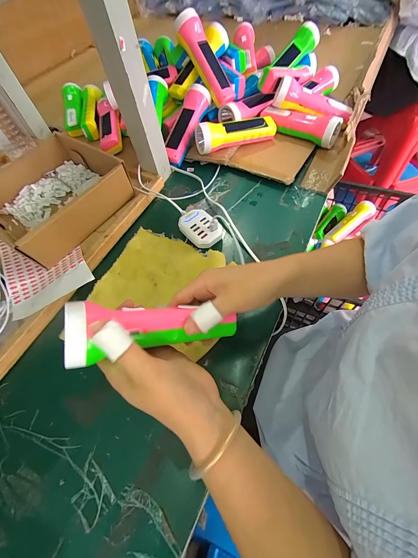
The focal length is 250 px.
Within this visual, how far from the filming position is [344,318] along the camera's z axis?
411 millimetres

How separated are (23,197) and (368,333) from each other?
0.601 m

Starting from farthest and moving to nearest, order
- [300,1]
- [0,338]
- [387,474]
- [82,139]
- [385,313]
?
[300,1] > [82,139] > [0,338] > [385,313] > [387,474]

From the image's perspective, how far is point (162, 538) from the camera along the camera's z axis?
0.248 m

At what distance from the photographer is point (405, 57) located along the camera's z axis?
32.91 inches

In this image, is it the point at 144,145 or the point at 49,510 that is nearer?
the point at 49,510

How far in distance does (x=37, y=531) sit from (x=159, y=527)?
0.409 ft

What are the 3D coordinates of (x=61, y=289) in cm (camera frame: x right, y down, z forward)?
(-21.5, 1.6, 36.6)

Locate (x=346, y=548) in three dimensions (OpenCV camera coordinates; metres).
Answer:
(0.119, 0.234, 0.218)

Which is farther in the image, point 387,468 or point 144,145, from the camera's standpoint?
point 144,145

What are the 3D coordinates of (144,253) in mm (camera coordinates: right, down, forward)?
(-106, -42, 413)

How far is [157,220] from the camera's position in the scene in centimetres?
46.9

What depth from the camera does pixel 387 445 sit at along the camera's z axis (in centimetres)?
18.9

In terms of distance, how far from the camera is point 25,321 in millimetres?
347

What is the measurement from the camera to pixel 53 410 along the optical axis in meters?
0.311

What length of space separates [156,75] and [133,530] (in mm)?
714

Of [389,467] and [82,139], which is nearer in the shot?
[389,467]

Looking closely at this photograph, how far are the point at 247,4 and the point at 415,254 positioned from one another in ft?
3.523

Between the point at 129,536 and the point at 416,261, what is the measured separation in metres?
0.391

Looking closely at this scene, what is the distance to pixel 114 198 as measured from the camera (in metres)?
0.438

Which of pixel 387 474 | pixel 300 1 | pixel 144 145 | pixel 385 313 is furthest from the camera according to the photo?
pixel 300 1

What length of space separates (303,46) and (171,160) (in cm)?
42.8

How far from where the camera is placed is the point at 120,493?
266 mm
